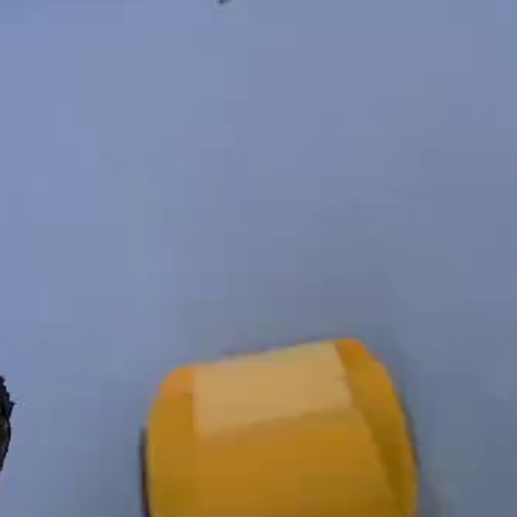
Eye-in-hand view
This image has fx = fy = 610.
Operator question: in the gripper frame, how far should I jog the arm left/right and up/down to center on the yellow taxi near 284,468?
Move the gripper 0.4 centimetres to the left and 3.7 centimetres down.
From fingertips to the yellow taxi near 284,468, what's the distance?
I estimate 4.2 centimetres.
